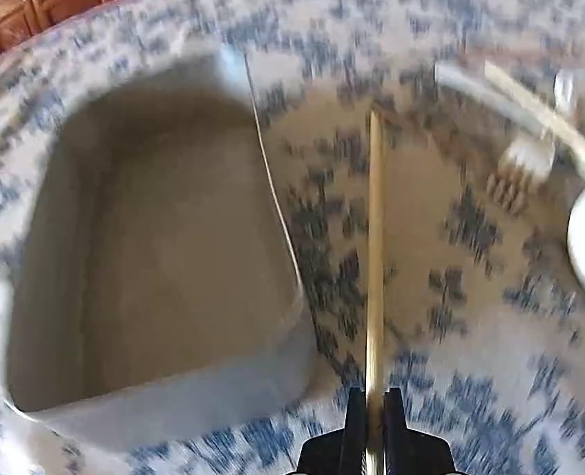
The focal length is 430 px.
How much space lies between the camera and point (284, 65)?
33.2 cm

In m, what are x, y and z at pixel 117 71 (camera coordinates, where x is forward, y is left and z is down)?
(0.393, 0.187, -0.174)

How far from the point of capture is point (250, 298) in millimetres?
195

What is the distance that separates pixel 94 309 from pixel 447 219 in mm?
190

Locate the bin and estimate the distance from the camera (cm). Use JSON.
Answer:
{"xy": [155, 268], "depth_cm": 21.6}

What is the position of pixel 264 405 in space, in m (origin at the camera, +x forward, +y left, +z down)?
(0.145, 0.011, 0.060)

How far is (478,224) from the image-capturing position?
201mm

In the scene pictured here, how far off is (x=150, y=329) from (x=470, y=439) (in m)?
0.150

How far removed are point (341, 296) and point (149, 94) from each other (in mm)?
185

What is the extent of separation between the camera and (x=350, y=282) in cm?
19.1

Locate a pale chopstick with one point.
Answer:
(375, 255)

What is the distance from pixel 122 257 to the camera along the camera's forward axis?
224mm

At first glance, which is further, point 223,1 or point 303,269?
point 223,1

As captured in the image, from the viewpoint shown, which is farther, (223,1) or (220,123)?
(223,1)

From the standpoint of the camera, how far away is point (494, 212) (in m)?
0.204

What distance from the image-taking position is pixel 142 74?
0.826ft

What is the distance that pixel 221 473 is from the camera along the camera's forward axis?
0.146 meters

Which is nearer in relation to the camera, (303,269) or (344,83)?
(303,269)

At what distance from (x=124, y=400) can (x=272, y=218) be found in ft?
0.420
